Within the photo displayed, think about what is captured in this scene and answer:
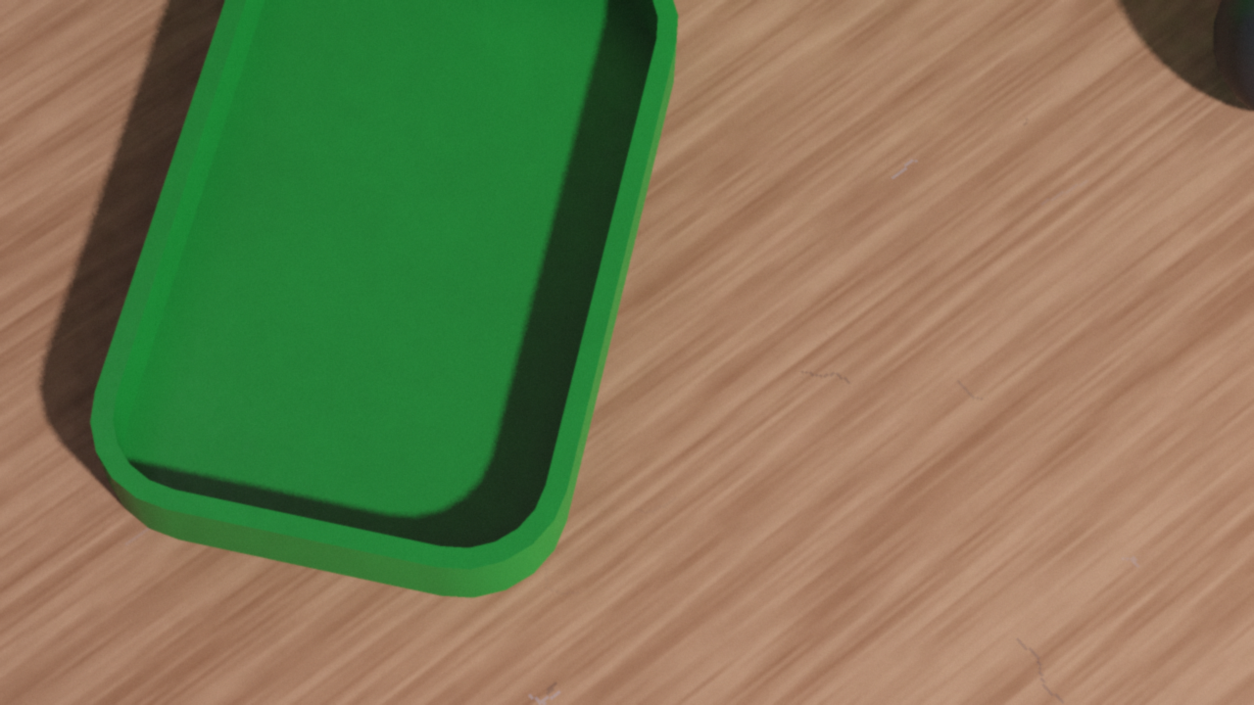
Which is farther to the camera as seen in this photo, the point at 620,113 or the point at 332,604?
the point at 620,113

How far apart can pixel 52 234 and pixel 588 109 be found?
13.3 centimetres

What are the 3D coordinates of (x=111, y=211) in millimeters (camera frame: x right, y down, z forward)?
(-125, -34, 629)

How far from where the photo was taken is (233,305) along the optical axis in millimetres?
616

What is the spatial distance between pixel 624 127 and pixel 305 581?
138 millimetres

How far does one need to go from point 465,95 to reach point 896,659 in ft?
0.57

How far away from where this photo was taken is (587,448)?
1.986ft

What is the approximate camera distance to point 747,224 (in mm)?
631

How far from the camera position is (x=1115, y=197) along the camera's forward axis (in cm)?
63.6

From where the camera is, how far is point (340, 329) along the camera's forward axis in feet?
2.01

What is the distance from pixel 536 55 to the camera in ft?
2.12

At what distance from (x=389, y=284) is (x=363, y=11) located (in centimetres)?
7.7

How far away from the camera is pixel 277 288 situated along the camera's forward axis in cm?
61.8

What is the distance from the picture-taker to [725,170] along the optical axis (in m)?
0.64

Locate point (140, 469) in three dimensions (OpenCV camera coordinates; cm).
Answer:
(-11.2, 2.7, 59.8)

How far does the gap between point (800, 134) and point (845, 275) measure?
0.04 m

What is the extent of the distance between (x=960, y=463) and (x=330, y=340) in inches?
5.93

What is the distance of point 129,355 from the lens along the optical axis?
1.944 ft

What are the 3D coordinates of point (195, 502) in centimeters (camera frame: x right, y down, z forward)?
(-9.6, 3.3, 57.7)
